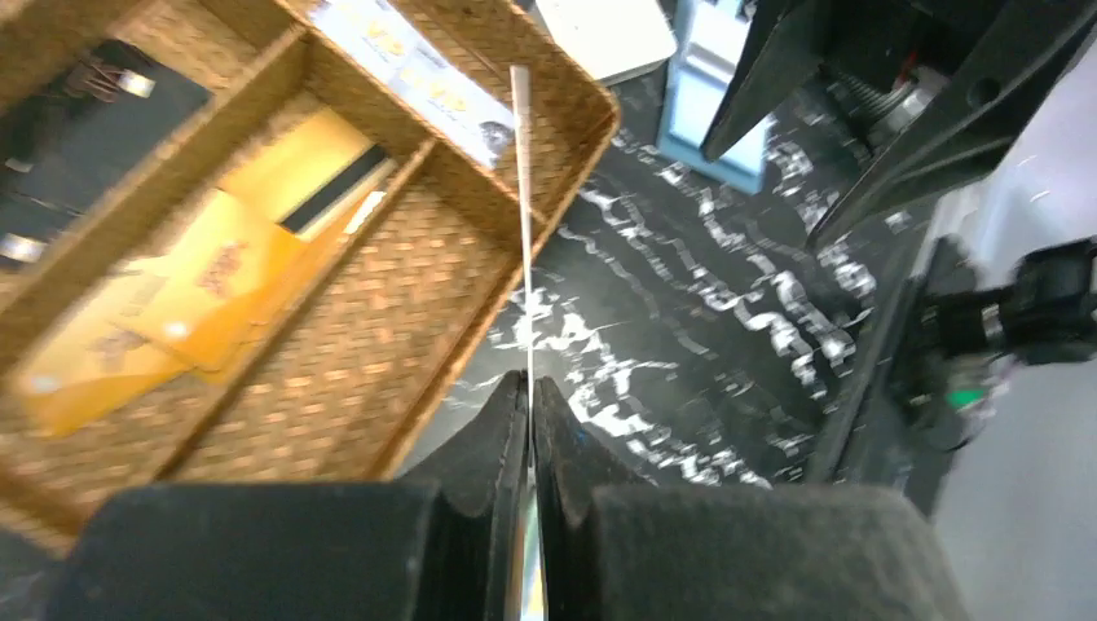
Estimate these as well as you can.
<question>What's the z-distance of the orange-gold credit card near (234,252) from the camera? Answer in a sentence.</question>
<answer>From the viewpoint of this photo, the orange-gold credit card near (234,252) is 0.280 metres away.</answer>
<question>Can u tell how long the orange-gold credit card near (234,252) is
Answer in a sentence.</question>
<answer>From one end to the other, the orange-gold credit card near (234,252) is roughly 0.078 metres.</answer>
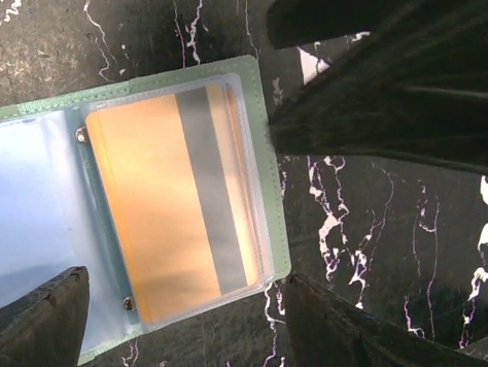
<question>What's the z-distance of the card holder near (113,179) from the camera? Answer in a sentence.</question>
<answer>From the viewpoint of this photo, the card holder near (113,179) is 0.166 metres away.</answer>
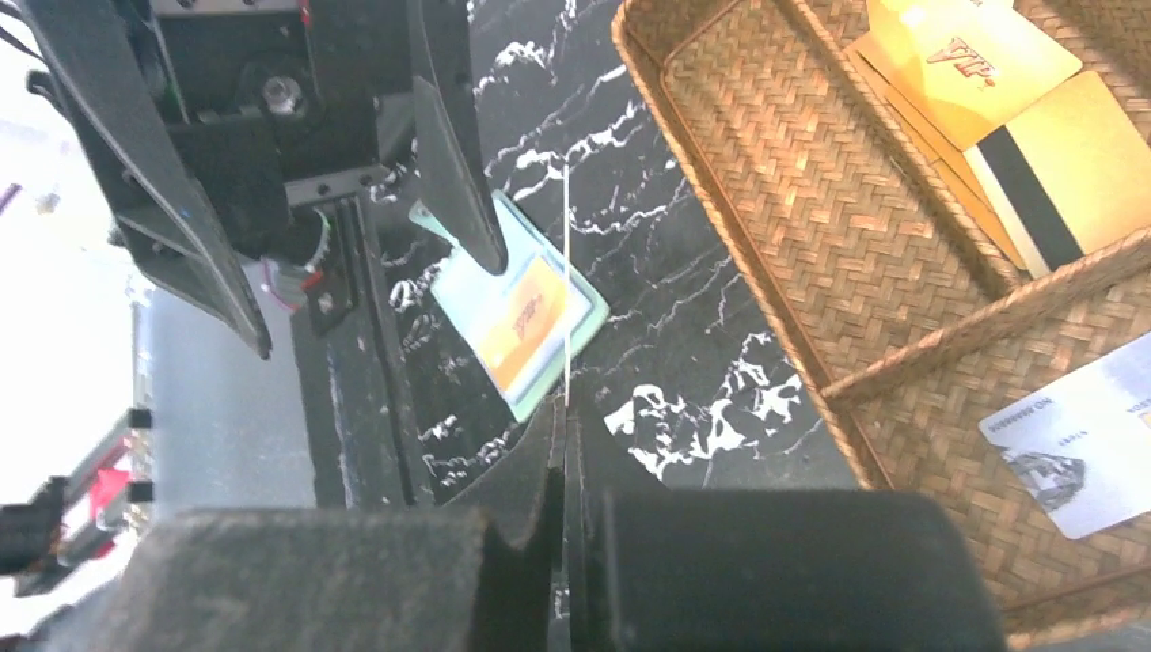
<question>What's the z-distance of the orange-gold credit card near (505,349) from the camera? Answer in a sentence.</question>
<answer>From the viewpoint of this photo, the orange-gold credit card near (505,349) is 0.419 metres away.</answer>
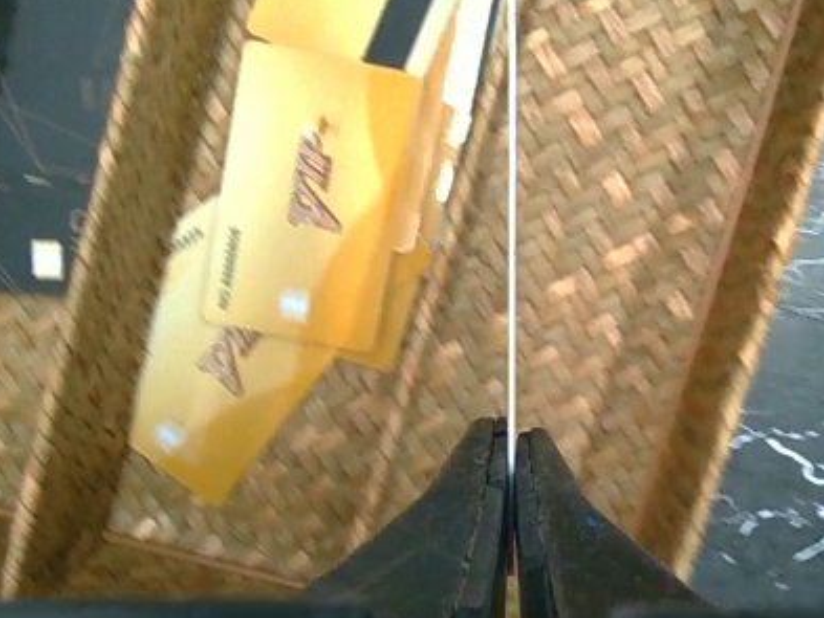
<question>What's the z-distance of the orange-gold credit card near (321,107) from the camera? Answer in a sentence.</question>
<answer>From the viewpoint of this photo, the orange-gold credit card near (321,107) is 0.269 metres away.</answer>
